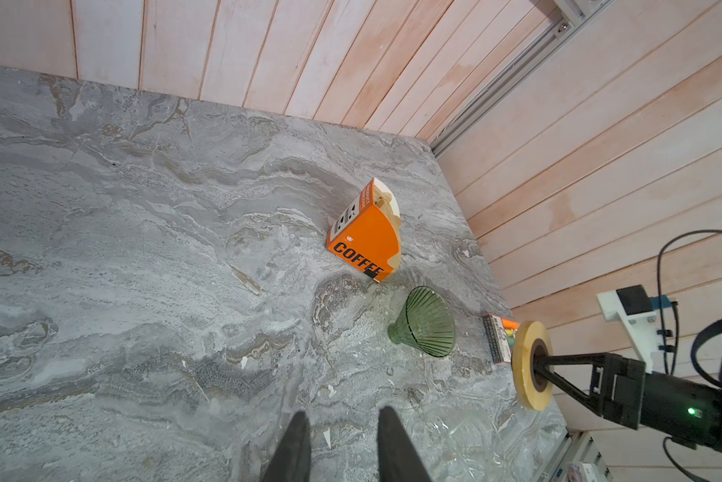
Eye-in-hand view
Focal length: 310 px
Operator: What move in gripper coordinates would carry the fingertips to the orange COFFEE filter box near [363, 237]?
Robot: 3.4 centimeters to the right, then 10.4 centimeters down, then 35.4 centimeters forward
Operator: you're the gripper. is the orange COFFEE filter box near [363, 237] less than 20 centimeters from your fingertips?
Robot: no
